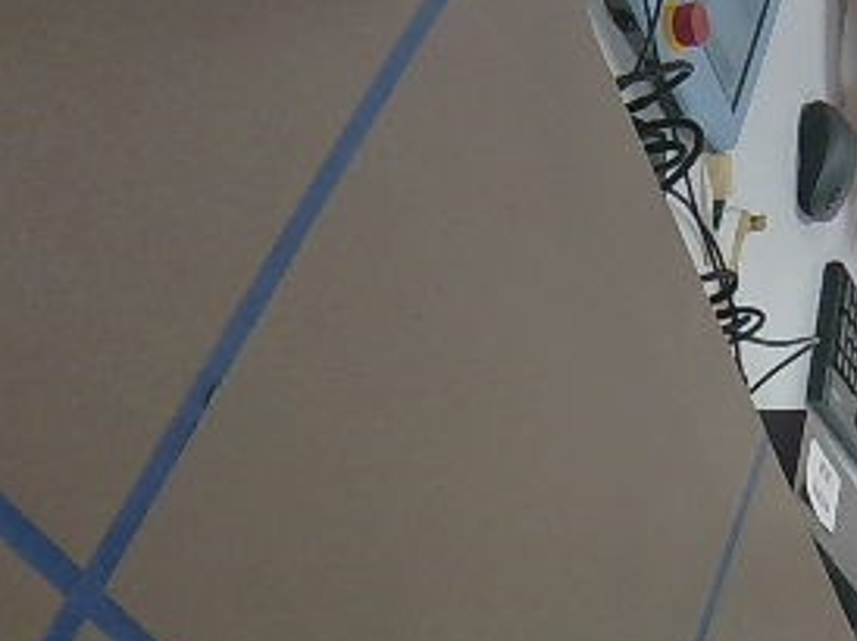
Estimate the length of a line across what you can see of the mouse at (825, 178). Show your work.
Actual size ≈ 10.1 cm
Edges: (823, 221), (829, 105)
Apparent size = √((829 - 823)² + (221 - 105)²) = 116 px
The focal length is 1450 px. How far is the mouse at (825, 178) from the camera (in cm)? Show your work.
Depth = focal length · actual size / apparent size = 1450 · 10.1 / 116 = 126.2 cm
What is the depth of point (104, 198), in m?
0.443
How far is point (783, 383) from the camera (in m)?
1.260
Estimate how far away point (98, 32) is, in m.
0.439
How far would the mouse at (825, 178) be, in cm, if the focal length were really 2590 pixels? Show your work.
Depth = focal length · actual size / apparent size = 2590 · 10.1 / 116 = 225.5 cm
